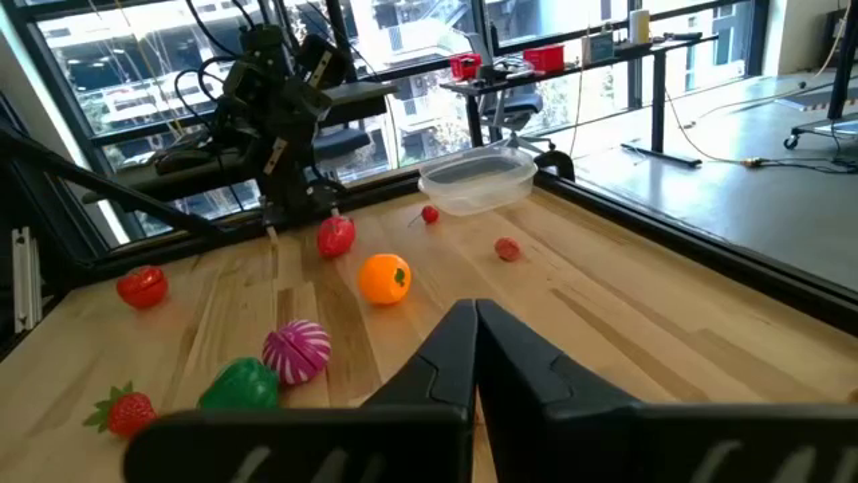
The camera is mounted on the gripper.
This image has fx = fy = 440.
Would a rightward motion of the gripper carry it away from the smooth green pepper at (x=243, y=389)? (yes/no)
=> yes
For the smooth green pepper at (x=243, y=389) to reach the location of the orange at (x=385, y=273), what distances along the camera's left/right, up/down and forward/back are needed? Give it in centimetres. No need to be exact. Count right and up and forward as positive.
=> +9, +8, +12
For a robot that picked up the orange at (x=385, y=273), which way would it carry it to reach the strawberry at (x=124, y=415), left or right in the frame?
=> left
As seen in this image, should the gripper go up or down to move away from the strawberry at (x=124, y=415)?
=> up
